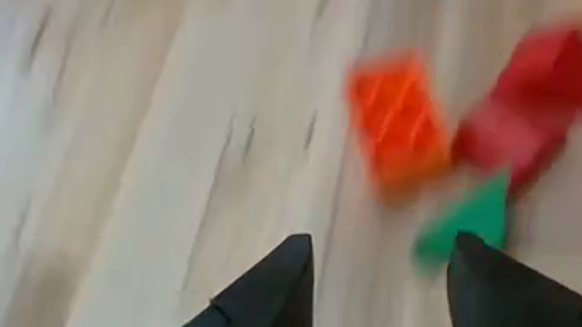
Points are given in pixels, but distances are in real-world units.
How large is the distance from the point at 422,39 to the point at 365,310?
0.407 ft

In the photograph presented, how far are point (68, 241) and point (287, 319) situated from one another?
18.9 cm

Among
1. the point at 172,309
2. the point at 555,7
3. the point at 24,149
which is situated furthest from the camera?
the point at 24,149

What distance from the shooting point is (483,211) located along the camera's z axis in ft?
0.569

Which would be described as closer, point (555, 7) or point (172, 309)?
point (172, 309)

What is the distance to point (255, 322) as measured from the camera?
2.73 inches

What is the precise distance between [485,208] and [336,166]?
7.0cm

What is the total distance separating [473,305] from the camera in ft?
0.291

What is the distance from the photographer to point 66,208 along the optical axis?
0.806 ft

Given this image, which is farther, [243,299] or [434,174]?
[434,174]

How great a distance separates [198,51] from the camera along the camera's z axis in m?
0.270

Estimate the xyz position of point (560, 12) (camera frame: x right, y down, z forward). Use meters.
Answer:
(0.120, -0.067, 0.235)

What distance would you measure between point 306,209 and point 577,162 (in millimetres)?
107

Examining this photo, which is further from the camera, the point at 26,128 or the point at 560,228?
the point at 26,128

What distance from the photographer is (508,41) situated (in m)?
0.234

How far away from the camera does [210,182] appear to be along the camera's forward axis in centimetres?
23.5

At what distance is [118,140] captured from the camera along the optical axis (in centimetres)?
25.6

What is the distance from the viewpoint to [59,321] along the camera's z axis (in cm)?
22.2

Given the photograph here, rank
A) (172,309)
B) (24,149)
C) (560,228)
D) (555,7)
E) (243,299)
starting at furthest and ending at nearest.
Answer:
(24,149)
(555,7)
(172,309)
(560,228)
(243,299)

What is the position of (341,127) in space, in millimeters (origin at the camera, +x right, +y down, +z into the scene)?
(22, -15, 234)

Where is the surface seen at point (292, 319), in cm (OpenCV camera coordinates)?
(0.0, 2.2, 7.8)
